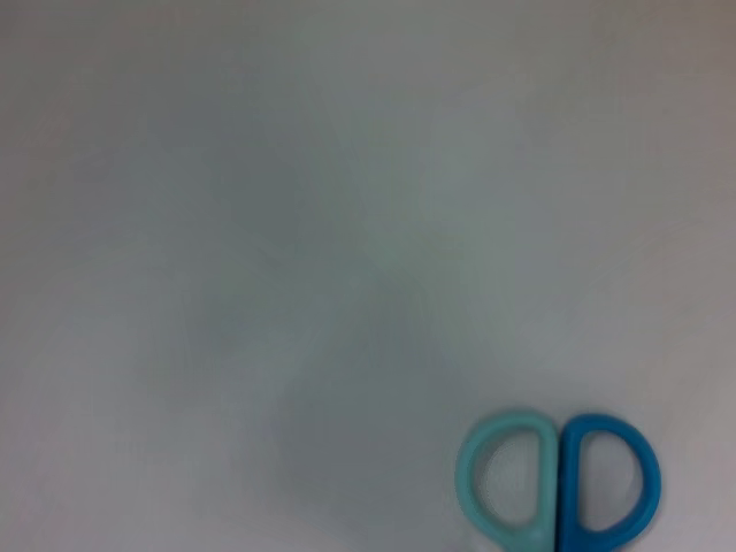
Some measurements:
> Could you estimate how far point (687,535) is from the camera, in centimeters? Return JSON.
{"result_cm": 18.1}
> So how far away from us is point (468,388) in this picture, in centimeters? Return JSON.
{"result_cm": 18.5}
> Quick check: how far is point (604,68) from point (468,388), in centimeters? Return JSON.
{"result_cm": 9.4}
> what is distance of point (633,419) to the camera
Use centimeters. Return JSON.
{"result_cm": 18.3}
